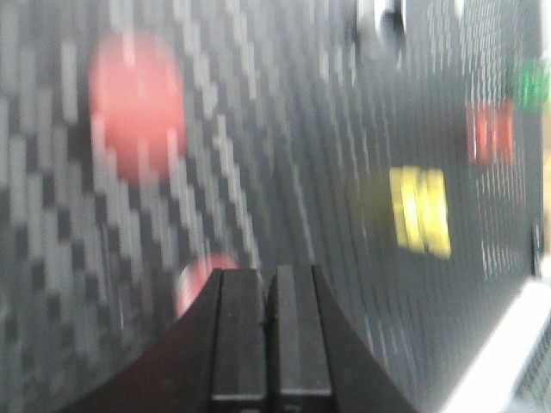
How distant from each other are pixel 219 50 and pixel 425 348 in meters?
0.319

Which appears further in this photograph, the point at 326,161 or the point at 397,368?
the point at 397,368

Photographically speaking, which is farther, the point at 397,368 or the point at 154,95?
the point at 397,368

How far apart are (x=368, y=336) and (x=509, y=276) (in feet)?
1.131

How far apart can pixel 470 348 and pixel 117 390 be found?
486 millimetres

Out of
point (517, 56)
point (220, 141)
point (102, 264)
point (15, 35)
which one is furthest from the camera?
point (517, 56)

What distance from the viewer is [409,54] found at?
0.331m

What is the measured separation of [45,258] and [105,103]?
65mm

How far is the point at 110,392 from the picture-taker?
0.064 metres

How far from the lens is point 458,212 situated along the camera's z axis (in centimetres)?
42.8

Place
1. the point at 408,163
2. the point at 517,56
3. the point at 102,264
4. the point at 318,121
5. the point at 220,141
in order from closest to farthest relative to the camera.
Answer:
1. the point at 102,264
2. the point at 220,141
3. the point at 318,121
4. the point at 408,163
5. the point at 517,56

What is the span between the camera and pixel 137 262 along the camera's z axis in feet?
0.618

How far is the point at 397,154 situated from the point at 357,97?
0.217ft

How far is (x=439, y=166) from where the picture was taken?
383 mm

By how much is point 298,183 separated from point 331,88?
0.065 meters

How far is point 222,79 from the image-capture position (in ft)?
0.695

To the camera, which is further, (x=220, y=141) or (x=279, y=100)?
(x=279, y=100)

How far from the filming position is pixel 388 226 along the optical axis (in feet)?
1.062

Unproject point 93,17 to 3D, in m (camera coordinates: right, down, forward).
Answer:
(-0.070, -0.069, 0.174)

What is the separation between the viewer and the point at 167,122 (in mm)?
170

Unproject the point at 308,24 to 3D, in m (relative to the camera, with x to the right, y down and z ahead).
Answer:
(0.025, -0.094, 0.249)

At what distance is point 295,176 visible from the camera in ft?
0.822

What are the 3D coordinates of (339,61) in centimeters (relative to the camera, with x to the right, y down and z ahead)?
(4.6, -7.9, 27.0)
